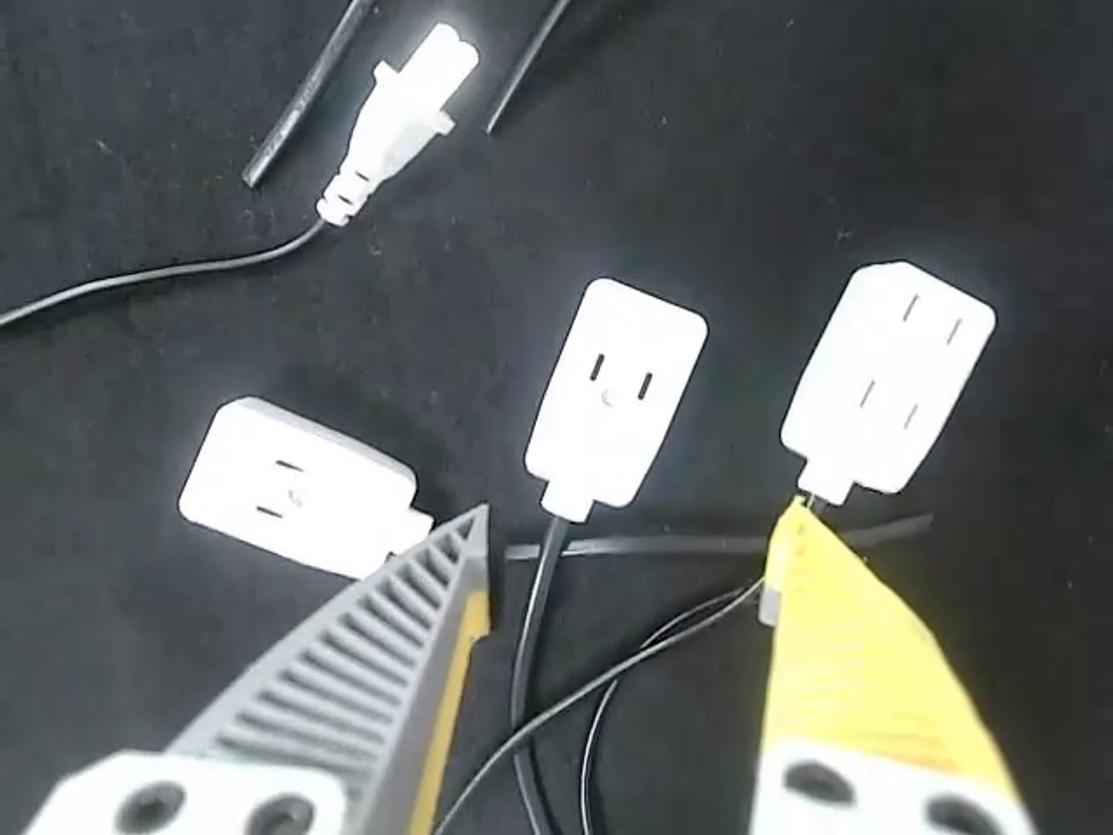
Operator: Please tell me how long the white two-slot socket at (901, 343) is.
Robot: 0.055 m
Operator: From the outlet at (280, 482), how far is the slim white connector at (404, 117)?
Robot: 0.088 m
